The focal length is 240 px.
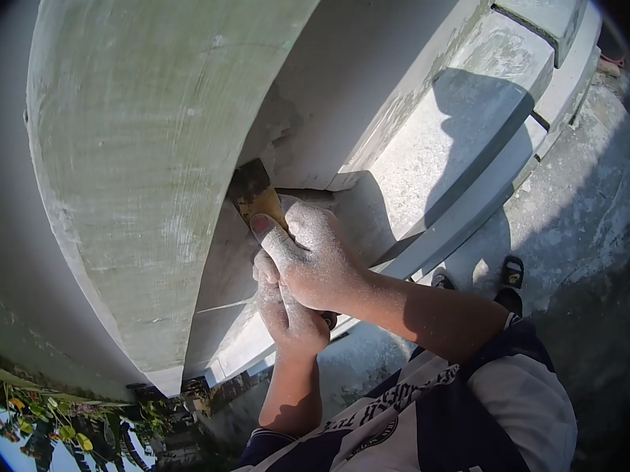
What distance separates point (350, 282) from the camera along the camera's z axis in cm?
19.1

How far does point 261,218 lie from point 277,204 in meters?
0.02

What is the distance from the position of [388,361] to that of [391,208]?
5.130ft

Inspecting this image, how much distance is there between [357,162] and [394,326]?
0.17 metres

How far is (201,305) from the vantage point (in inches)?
14.23

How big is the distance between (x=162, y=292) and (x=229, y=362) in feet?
2.49

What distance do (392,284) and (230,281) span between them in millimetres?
231

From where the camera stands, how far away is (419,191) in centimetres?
23.4

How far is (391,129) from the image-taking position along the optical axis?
233 millimetres

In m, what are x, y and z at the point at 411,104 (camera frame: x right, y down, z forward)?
(0.102, -0.138, 0.213)

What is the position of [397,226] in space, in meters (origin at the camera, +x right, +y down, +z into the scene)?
(0.091, -0.011, 0.257)

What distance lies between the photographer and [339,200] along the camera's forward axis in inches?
12.14

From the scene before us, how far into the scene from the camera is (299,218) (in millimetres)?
191

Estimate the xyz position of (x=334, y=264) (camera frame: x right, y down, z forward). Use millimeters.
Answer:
(15, 22, 182)

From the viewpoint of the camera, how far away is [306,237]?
0.19 m

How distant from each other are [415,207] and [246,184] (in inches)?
6.66

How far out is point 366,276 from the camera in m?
0.20

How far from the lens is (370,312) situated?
202 millimetres
